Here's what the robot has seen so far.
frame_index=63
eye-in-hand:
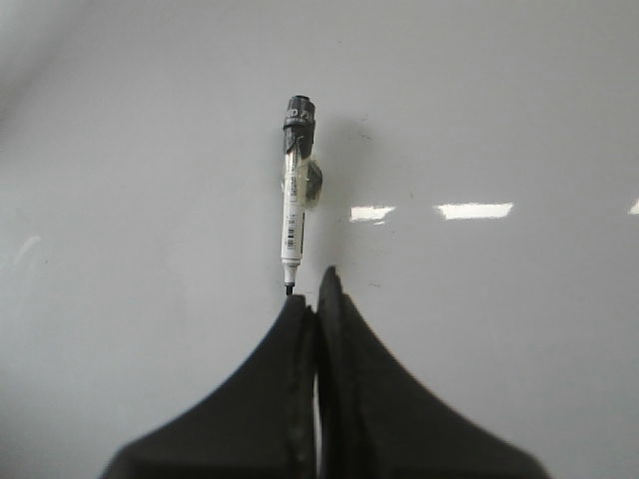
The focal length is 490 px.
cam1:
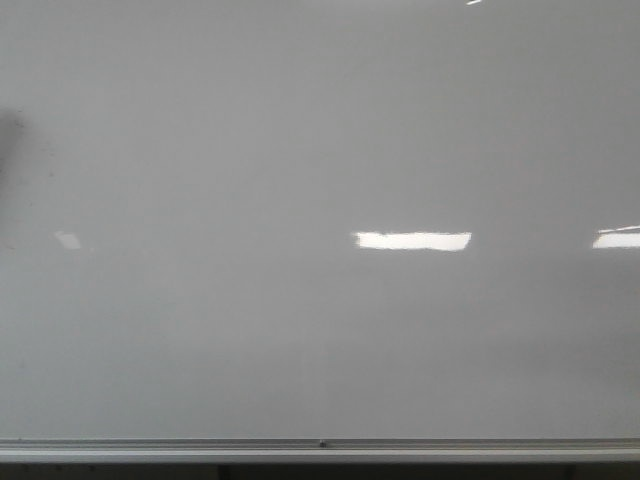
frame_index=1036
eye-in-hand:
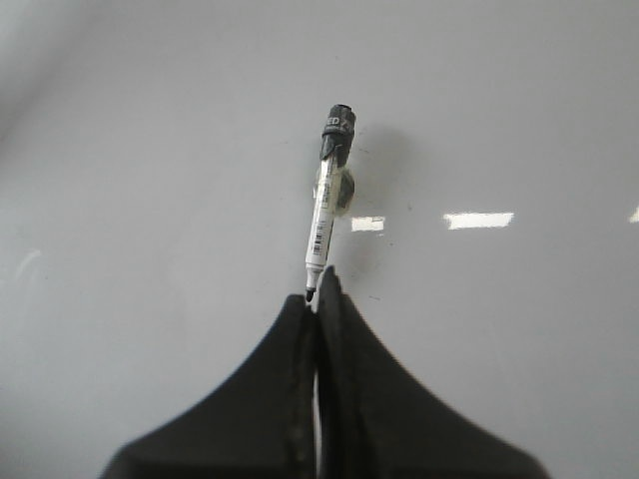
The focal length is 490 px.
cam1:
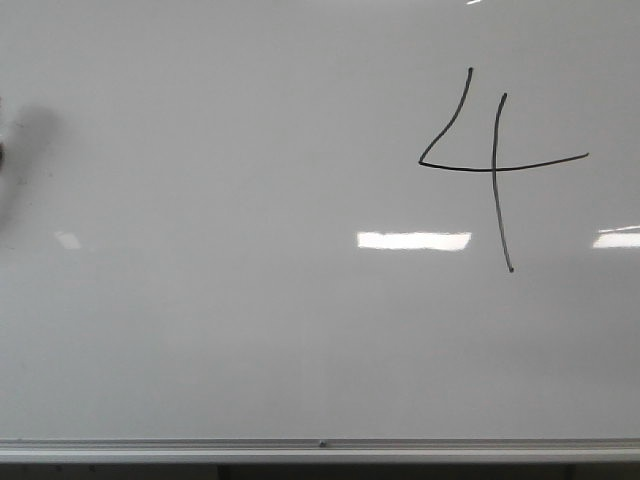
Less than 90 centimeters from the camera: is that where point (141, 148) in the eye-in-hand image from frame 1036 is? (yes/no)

yes

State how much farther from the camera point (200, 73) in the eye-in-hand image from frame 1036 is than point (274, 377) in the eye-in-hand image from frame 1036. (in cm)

around 29.2 centimeters

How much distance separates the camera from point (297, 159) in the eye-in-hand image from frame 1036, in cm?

around 36.4 centimeters

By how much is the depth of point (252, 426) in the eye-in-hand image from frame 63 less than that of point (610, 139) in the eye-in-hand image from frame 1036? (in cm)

29.8 centimeters

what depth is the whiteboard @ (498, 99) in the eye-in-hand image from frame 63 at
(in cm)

around 36.3 centimeters

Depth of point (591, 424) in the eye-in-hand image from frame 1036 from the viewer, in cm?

around 34.3 centimeters

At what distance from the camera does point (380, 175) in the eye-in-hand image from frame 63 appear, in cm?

around 35.9 centimeters

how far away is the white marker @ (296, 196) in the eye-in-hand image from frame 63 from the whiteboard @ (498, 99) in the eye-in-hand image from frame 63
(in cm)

around 16.8 centimeters

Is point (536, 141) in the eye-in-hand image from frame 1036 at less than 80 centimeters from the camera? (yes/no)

yes

